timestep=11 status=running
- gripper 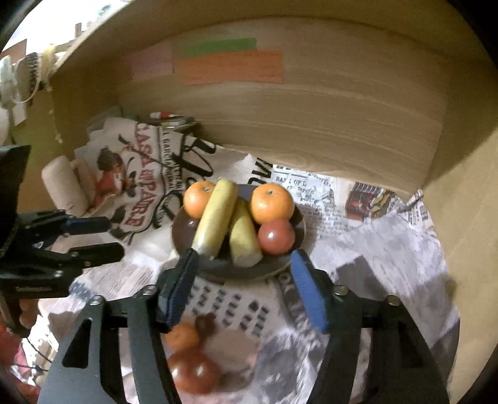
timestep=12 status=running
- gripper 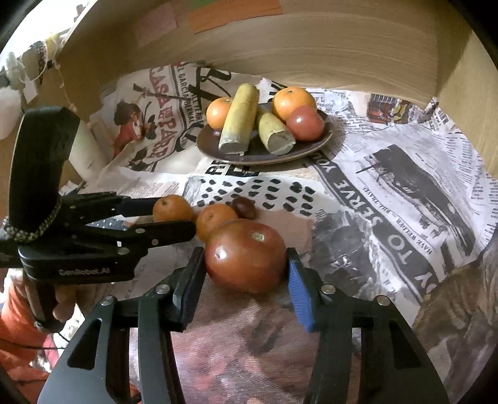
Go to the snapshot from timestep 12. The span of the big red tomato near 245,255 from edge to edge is 4.7 cm.
